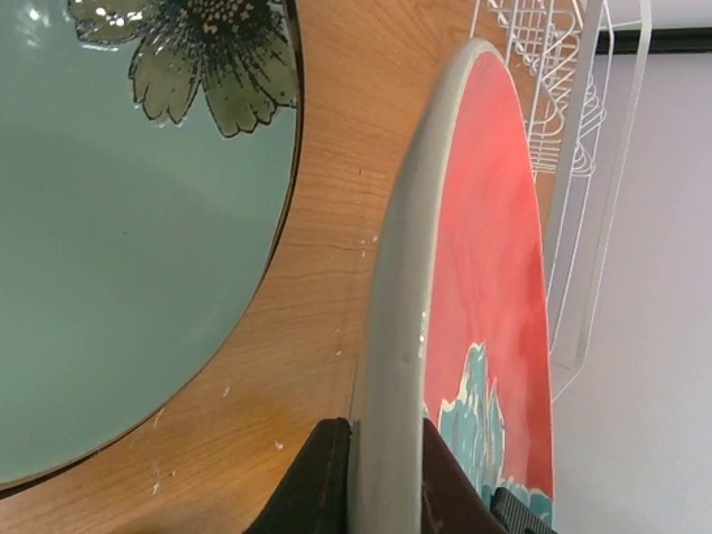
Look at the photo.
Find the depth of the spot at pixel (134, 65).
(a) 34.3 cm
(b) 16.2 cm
(b) 16.2 cm
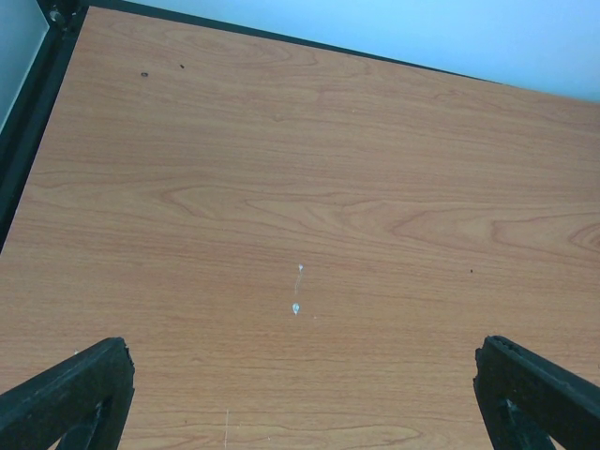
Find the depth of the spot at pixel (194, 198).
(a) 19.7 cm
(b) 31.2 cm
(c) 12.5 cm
(b) 31.2 cm
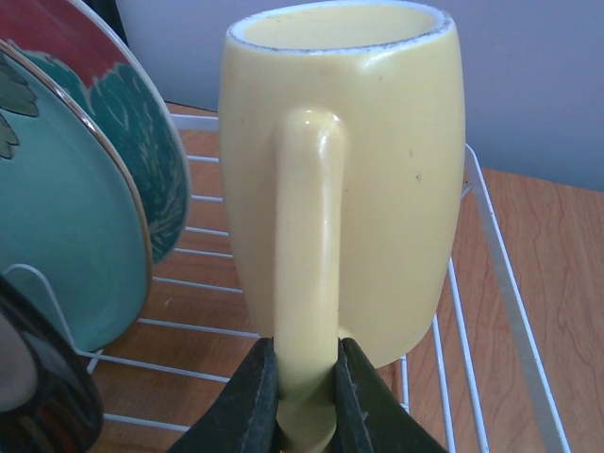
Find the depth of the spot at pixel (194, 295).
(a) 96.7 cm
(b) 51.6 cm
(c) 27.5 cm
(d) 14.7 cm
(c) 27.5 cm
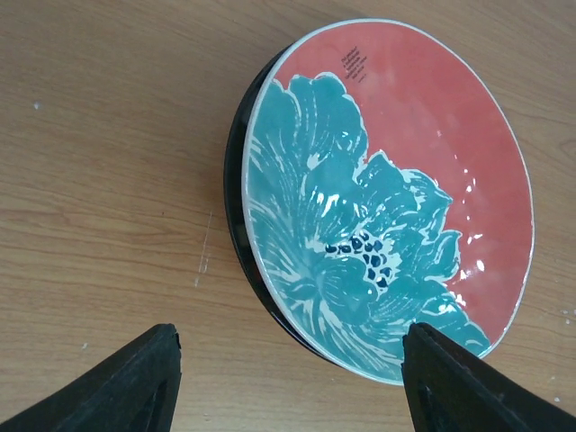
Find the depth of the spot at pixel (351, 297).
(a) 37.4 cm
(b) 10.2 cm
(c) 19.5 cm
(c) 19.5 cm
